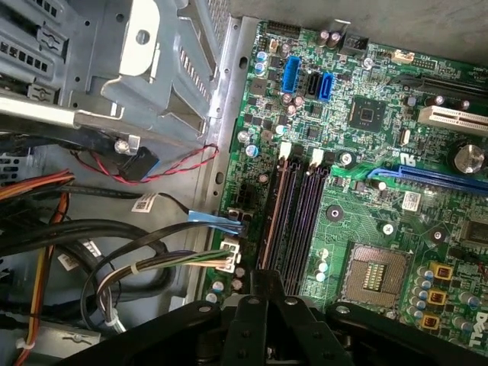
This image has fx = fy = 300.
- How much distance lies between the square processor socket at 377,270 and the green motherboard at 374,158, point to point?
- 8.0 cm
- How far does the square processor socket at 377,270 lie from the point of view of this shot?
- I'd say 21.5 cm.
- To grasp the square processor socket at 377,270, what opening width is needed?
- My estimate is 4.2 cm.
